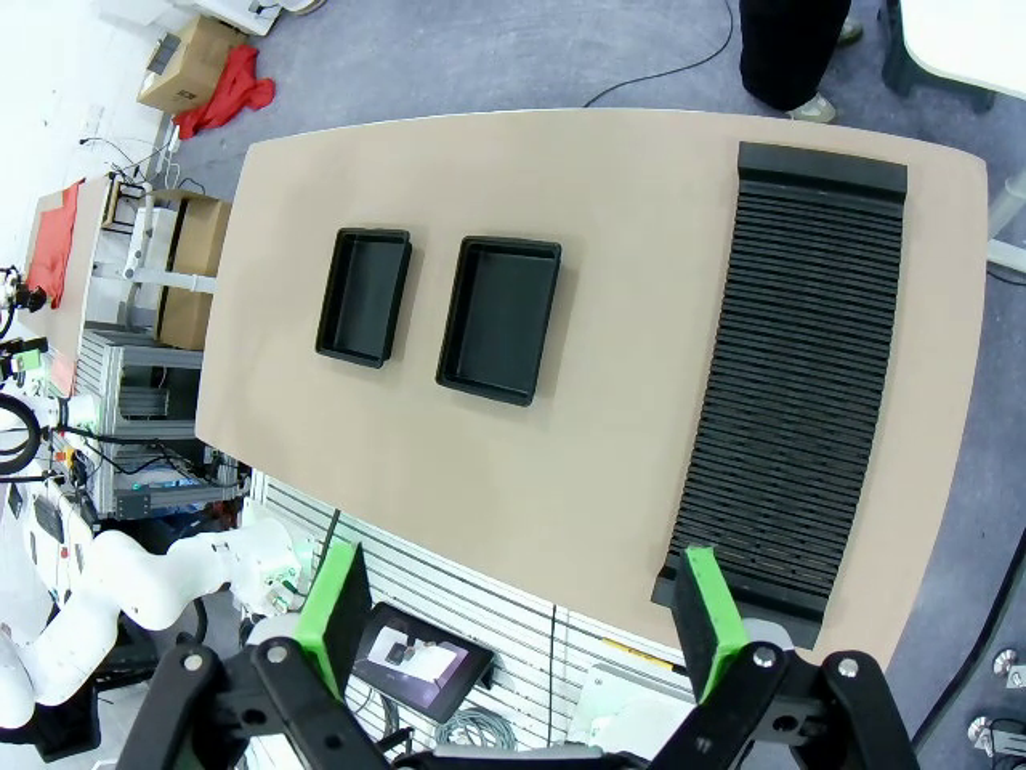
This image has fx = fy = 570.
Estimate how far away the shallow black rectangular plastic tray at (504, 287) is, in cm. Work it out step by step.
Real span ≈ 18.9 cm
Opposite edges: (483, 395), (513, 239)
Span in pixels = √((513 − 483)² + (395 − 239)²) = 159 px
Depth = focal length × real span / span in pixels = 570 × 18.9 / 159 = 67.8 cm
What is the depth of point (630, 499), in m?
0.617
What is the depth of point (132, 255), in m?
1.546
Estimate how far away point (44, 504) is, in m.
1.859
